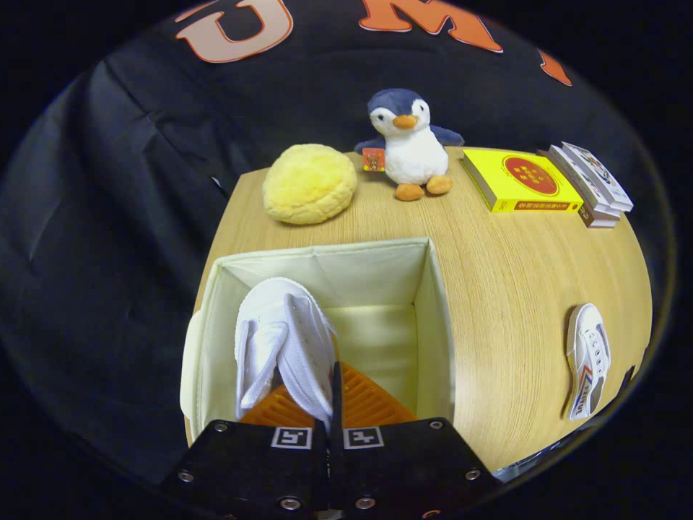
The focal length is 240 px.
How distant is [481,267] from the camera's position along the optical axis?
32.5 centimetres

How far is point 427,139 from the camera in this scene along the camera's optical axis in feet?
1.09

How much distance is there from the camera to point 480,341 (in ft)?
0.88

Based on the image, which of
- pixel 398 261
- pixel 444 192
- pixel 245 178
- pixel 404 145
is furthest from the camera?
pixel 245 178

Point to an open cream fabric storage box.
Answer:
[435,310]

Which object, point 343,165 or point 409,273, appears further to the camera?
point 343,165

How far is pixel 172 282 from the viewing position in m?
0.73

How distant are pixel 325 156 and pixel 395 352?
1.127 ft

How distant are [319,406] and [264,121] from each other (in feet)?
2.52

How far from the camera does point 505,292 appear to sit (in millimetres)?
295

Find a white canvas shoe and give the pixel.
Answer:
(284, 339)

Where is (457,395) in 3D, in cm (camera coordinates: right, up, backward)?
(15.1, -19.9, -23.7)

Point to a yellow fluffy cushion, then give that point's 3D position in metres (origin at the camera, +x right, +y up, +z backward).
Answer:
(310, 183), at (-0.052, 0.130, -0.333)

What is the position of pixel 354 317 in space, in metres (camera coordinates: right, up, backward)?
(0.011, -0.088, -0.310)

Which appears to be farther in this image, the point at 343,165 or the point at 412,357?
the point at 343,165

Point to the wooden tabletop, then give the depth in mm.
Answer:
(507,274), 309 mm

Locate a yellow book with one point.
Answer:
(520,181)

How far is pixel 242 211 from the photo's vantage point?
51.2cm

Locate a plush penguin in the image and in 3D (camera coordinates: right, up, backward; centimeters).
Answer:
[410,144], at (10.9, 21.7, -33.9)

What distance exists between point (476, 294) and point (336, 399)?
0.944 feet

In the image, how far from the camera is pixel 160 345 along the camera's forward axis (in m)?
0.59

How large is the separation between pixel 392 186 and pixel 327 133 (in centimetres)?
33.6

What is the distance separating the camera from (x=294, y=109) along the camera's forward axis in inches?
20.44
